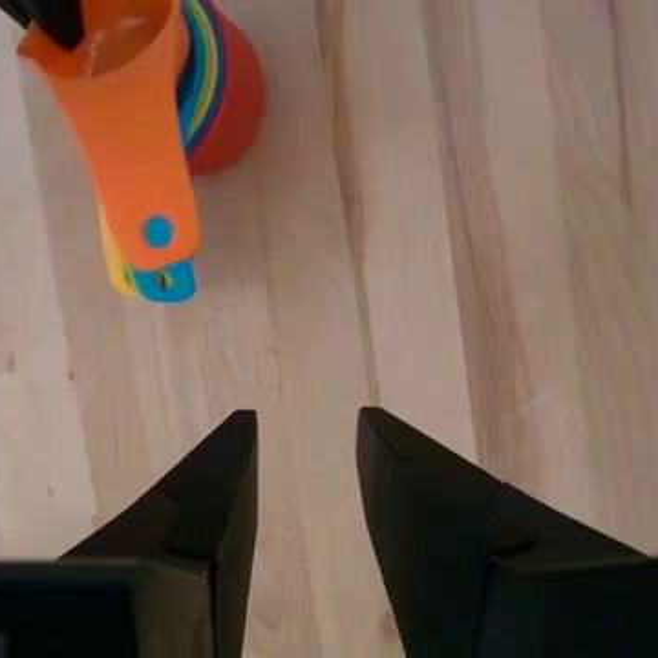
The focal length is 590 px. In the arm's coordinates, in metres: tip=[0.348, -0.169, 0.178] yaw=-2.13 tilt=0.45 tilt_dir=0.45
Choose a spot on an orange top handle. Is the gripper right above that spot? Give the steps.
Orange top handle: pixel (125, 84)
Where the gripper would land: (428, 335)
Offset right in the picture ≈ -0.108 m
Offset up in the picture ≈ 0.103 m
Picture right, in the arm's axes = (cos(yaw), sin(yaw)) = (cos(-2.13), sin(-2.13)) = (-0.531, -0.848)
Picture up, in the arm's axes = (-sin(yaw), cos(yaw)) = (0.848, -0.531)
Move = offset right × picture right + offset up × picture up = -0.108 × (-0.531, -0.848) + 0.103 × (0.848, -0.531) = (0.145, 0.037) m
Goal = tip + move = (0.348, -0.169) + (0.145, 0.037) = (0.493, -0.132) m
Length of the move = √(0.145² + 0.037²) = 0.150 m
Lined up (within 0.02 m)? 0.150 ≥ 0.02, so no
